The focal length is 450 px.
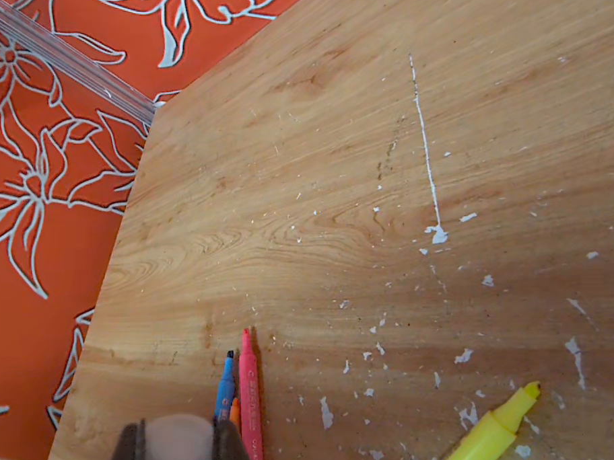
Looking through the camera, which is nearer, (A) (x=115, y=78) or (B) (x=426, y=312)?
(B) (x=426, y=312)

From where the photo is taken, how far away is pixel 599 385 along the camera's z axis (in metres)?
0.26

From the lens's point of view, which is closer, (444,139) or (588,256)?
(588,256)

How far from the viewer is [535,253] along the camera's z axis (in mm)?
304

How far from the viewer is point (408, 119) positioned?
0.40 metres

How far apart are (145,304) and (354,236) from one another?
0.32 m

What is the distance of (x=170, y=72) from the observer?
78.9cm

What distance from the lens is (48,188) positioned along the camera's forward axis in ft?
2.30

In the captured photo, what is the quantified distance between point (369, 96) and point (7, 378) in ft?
2.04

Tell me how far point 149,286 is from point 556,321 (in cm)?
45.7

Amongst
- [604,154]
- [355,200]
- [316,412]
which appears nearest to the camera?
[604,154]

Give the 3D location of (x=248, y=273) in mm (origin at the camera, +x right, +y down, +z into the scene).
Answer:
(-63, 40, 465)

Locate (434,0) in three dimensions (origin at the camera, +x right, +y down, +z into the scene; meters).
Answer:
(0.108, -0.195, 0.437)

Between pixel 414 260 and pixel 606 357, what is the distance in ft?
0.37

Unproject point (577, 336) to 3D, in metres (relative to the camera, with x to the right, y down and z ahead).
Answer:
(0.127, 0.047, 0.277)

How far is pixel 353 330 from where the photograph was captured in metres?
0.36

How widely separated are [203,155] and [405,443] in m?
0.44

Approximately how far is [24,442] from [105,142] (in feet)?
1.63

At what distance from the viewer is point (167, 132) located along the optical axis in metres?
0.77

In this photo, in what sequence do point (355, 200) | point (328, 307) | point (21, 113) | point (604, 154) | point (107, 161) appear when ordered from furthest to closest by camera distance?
1. point (107, 161)
2. point (21, 113)
3. point (355, 200)
4. point (328, 307)
5. point (604, 154)

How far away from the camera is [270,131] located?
1.758 feet

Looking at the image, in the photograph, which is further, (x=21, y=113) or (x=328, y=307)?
(x=21, y=113)

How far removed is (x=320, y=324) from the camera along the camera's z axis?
38.1 centimetres
